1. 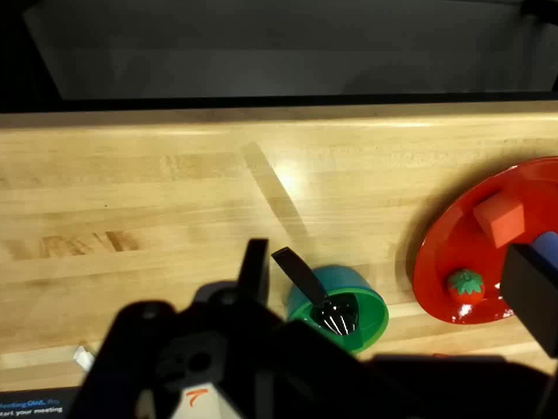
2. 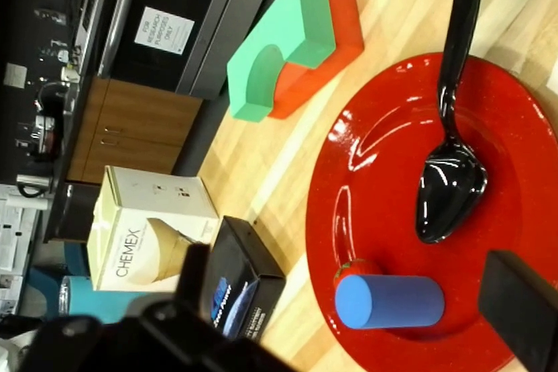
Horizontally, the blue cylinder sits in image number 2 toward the right.
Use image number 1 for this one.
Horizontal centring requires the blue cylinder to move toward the left.
